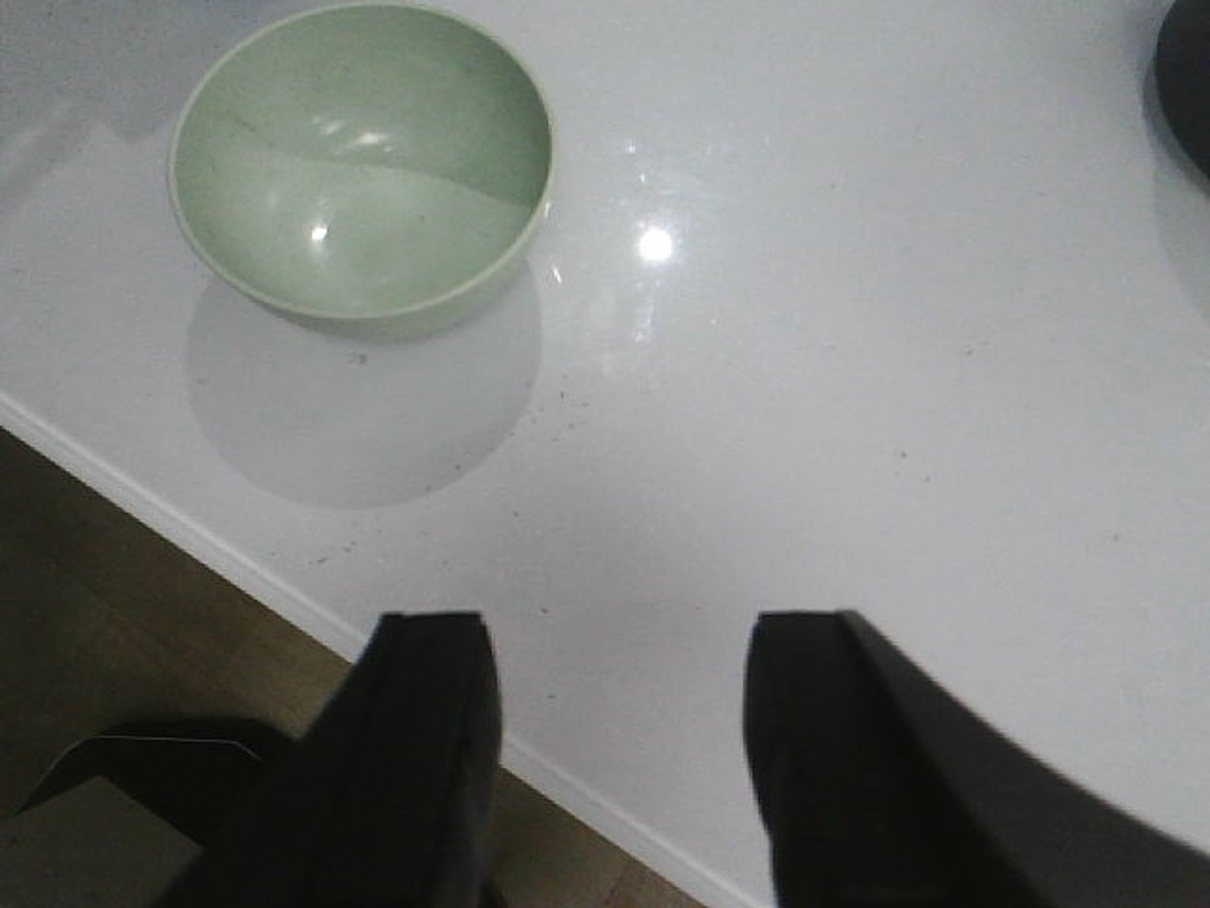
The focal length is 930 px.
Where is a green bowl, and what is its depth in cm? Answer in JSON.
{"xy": [360, 165], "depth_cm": 38.2}
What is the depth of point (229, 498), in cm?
33.9
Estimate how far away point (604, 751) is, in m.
0.313
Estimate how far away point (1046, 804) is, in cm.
7.5
